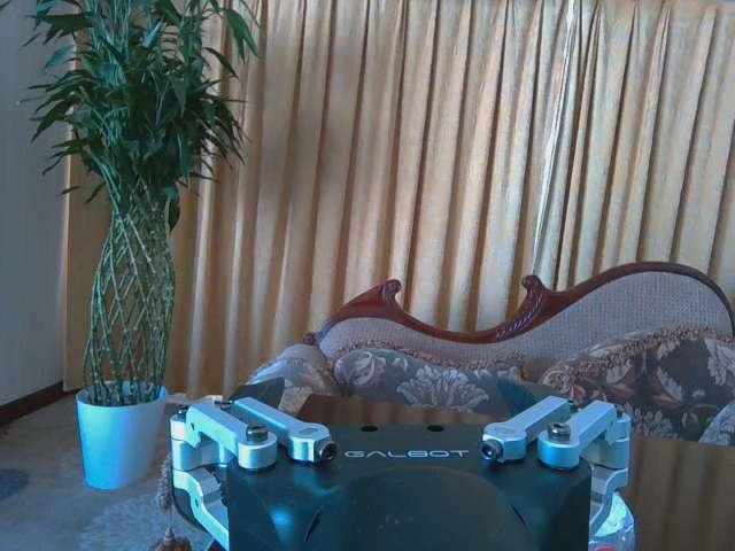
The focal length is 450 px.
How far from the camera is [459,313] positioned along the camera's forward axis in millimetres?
2390

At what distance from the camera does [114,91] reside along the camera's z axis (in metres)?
1.562

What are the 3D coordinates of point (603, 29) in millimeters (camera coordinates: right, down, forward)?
(1172, -1263, 2237)

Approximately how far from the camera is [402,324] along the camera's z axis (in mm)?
1839

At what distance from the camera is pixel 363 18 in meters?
2.285

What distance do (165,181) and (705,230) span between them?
2553mm

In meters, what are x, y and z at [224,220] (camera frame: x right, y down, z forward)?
(-0.775, -0.326, 2.424)

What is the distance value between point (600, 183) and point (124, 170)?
7.189 ft

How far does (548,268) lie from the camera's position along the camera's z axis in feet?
7.615

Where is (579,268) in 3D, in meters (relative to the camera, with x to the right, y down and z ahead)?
(1.100, -0.071, 2.352)

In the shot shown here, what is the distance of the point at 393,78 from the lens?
2304 millimetres

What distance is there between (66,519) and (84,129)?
1418 mm

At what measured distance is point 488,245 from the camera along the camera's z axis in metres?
2.337

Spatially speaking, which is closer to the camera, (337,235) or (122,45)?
(122,45)

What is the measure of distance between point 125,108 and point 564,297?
1.798m

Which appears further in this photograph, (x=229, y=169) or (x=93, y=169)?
(x=229, y=169)

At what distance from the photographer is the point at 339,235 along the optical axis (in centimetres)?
240.5

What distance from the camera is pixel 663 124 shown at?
226.5 centimetres

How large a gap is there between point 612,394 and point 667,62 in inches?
70.00

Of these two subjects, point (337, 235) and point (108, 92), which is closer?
point (108, 92)

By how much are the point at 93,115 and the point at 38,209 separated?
3.115ft
